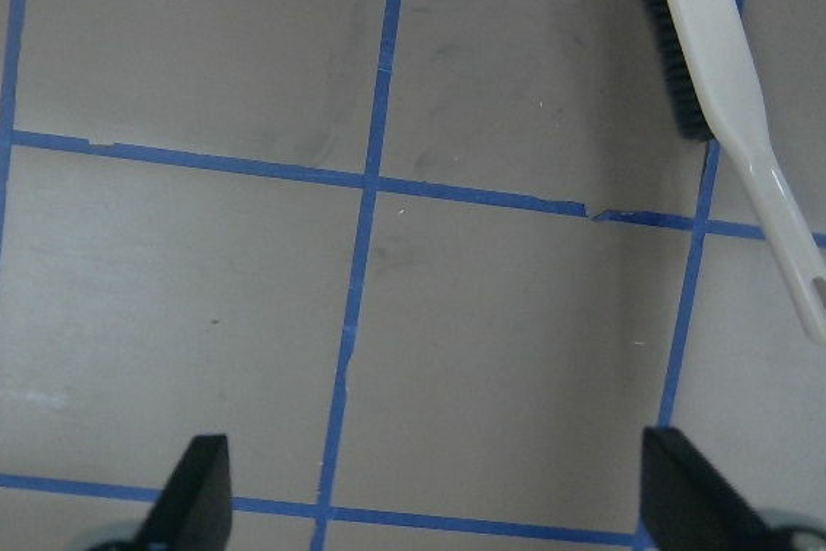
Measured along the approach axis, the fingertips are short of the handle by 259 millimeters.
The side of the gripper that the handle is on is the right.
